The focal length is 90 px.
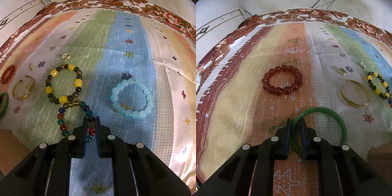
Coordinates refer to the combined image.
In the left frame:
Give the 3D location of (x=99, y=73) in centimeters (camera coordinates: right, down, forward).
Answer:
(0.2, -4.3, 15.9)

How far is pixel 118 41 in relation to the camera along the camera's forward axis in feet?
0.650

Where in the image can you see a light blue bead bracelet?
[133,99]

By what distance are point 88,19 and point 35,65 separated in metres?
0.283

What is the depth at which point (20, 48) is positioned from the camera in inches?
9.55

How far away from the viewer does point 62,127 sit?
0.396 feet

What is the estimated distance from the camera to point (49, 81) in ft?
0.519

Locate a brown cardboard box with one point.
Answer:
[6, 143]

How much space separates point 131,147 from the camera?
67 mm

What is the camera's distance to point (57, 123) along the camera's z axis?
0.126m

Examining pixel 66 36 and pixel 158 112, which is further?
pixel 66 36

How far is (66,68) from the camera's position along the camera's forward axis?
16.9 centimetres

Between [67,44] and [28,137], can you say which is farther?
[67,44]

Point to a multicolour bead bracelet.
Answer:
(61, 116)

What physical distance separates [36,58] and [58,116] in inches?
7.31

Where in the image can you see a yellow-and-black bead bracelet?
(64, 84)

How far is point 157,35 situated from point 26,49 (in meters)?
0.486

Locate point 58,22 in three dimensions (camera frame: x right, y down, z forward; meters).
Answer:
(-0.182, -0.362, 0.300)

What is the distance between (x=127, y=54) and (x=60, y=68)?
142mm

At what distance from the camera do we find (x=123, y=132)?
116 millimetres

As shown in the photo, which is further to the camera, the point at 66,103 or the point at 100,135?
the point at 66,103
